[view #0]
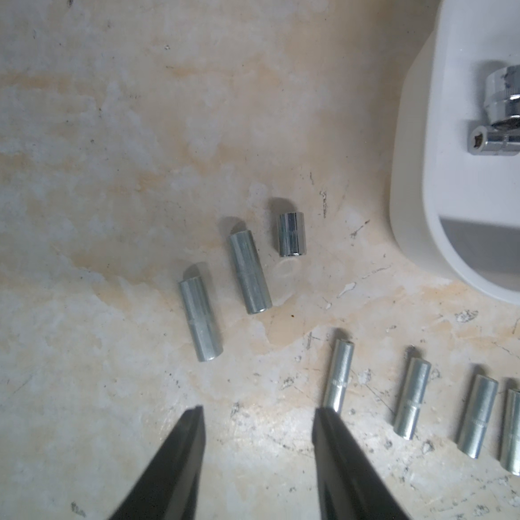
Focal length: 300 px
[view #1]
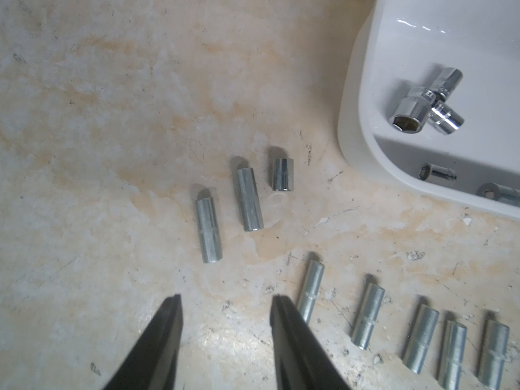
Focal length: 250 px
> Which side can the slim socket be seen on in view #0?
right
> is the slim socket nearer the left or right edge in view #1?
right
